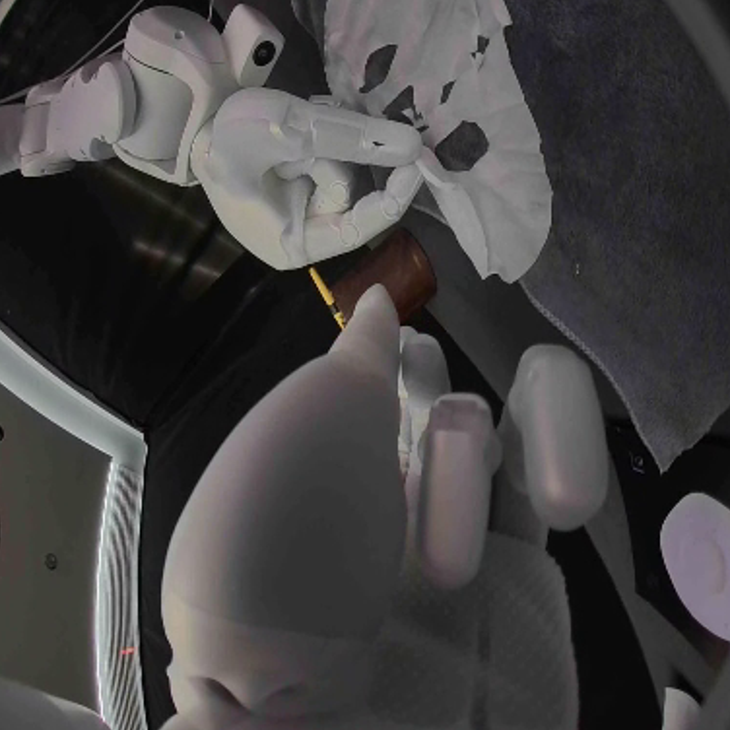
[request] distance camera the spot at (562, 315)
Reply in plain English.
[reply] Close to 12.8 centimeters.
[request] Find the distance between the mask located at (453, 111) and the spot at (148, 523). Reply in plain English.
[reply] I'd say 173.4 centimeters.
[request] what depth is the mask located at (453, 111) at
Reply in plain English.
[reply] About 11.8 centimeters from the camera.
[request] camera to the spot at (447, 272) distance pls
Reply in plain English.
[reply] 27.1 centimeters, roughly.
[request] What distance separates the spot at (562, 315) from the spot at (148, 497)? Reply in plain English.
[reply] The distance is about 176.0 centimeters.
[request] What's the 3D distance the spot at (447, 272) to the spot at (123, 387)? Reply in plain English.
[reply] roughly 161.3 centimeters
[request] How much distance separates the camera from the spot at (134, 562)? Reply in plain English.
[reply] The depth is 92.7 centimeters.
